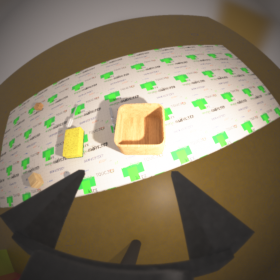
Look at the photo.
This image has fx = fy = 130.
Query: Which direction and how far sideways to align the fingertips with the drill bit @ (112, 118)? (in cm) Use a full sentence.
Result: The TCP must translate sideways to align with the drill bit @ (112, 118), by 9.0 centimeters to the left.
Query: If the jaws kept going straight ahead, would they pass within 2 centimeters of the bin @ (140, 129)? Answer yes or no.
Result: no
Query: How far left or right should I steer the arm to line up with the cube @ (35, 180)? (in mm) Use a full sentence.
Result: Relative to the jaws, the side-to-side position of the cube @ (35, 180) is 364 millimeters to the left.
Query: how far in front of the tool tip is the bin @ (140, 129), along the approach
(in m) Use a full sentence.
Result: Looking down the gripper's axis, the fingertips are behind the bin @ (140, 129) by 0.326 meters.
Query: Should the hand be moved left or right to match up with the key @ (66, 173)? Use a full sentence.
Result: To grasp the key @ (66, 173), the jaws have to slide left.
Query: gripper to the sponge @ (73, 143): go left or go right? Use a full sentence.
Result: Measured against the claw, the sponge @ (73, 143) lies left.
